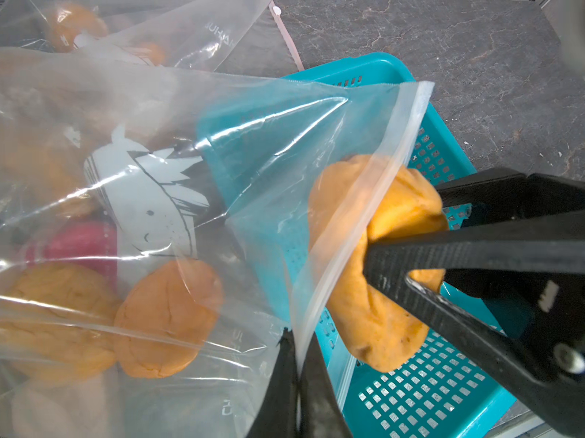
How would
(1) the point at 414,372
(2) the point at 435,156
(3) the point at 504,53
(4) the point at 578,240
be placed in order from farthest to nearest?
1. (3) the point at 504,53
2. (2) the point at 435,156
3. (1) the point at 414,372
4. (4) the point at 578,240

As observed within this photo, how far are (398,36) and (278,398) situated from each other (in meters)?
0.58

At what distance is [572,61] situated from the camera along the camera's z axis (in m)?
0.53

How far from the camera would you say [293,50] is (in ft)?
1.32

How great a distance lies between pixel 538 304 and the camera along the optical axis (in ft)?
0.27

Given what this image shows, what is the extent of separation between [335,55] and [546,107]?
17.65 inches

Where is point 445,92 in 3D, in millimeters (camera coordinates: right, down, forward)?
(286, -222, 439)

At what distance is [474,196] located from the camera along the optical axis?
0.12 m

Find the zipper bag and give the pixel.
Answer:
[272,114]

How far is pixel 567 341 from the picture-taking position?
0.236ft

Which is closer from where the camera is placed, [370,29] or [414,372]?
[414,372]

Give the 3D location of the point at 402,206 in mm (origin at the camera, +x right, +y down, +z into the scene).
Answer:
(43, -5, 93)

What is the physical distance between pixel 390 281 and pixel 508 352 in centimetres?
4.2

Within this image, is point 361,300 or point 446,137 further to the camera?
point 446,137

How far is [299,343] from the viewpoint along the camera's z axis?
79mm

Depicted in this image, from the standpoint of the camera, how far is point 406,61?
1.452 ft

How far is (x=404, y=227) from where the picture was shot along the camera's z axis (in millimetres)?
96

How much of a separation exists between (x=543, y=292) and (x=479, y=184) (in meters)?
0.05
